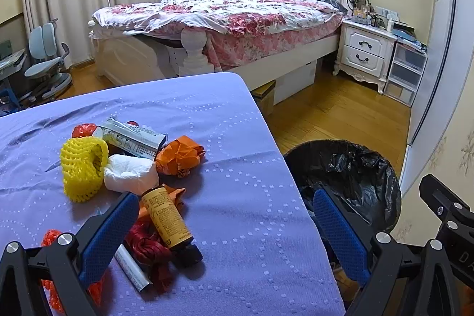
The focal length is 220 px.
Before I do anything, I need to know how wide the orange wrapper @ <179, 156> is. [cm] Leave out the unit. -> 3.4
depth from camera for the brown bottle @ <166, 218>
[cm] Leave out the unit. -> 15.7
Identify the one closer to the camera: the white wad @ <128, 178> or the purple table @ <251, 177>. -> white wad
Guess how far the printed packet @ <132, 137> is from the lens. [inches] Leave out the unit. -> 9.0
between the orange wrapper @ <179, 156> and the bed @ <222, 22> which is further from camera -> bed
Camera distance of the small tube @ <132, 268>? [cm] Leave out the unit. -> 13.8
